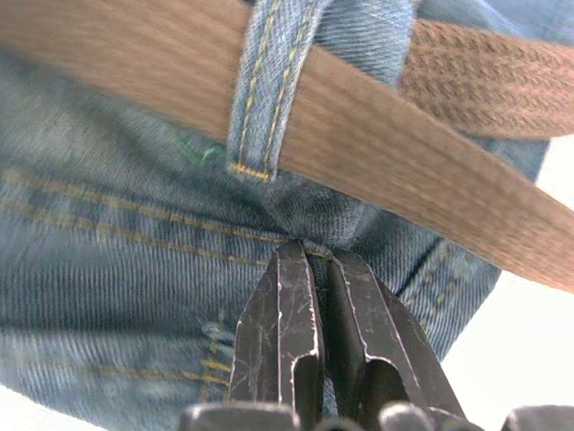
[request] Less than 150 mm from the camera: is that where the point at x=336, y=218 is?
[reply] yep
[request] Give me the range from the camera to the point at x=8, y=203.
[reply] approximately 85 mm
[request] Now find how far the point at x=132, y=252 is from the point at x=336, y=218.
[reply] approximately 50 mm
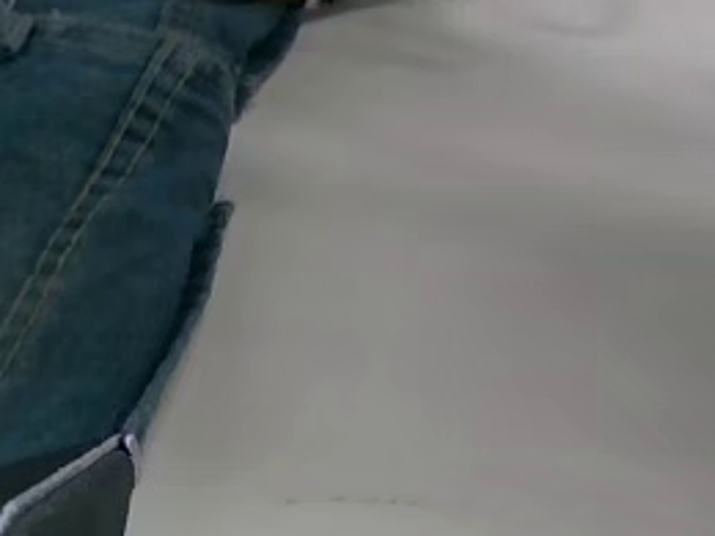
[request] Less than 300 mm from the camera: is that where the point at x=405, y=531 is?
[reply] yep
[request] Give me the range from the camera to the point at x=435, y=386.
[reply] approximately 267 mm
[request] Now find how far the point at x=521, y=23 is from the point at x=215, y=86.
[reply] approximately 129 mm
